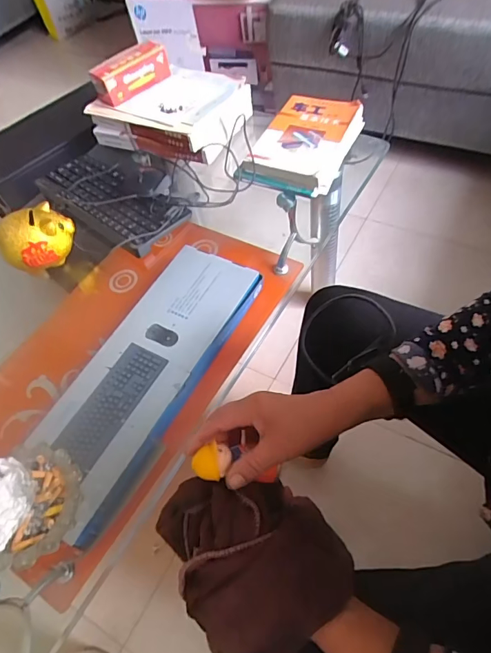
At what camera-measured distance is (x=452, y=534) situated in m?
0.85

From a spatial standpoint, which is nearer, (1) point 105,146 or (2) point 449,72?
(1) point 105,146

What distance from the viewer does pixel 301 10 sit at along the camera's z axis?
1.34 metres

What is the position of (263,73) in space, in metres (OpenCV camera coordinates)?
(0.065, -0.930, 1.587)

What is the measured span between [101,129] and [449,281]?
1.02 meters

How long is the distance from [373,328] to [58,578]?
0.56 m

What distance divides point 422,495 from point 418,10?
4.283 feet

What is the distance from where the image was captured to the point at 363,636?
32.3 cm

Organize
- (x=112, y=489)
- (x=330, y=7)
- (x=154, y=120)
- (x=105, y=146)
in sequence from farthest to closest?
1. (x=330, y=7)
2. (x=105, y=146)
3. (x=154, y=120)
4. (x=112, y=489)

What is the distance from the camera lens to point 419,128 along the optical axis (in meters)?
1.32

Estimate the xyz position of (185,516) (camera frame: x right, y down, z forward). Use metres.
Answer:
(-0.055, 0.177, 0.387)

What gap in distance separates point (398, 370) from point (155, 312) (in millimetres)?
506

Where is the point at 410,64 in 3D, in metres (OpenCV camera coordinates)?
(0.481, -0.762, 1.250)

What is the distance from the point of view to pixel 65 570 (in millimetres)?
595

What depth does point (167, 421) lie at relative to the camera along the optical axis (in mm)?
684

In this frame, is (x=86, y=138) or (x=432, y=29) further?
(x=432, y=29)

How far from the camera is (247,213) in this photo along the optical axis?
126.1 centimetres

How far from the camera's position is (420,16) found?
1.21 m

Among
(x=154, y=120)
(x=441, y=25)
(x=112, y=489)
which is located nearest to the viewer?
(x=112, y=489)

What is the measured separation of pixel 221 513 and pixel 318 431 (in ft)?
0.37

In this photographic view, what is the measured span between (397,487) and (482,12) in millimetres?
1272

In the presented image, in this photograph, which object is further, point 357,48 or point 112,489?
point 357,48

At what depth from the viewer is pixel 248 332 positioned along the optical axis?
2.662 ft
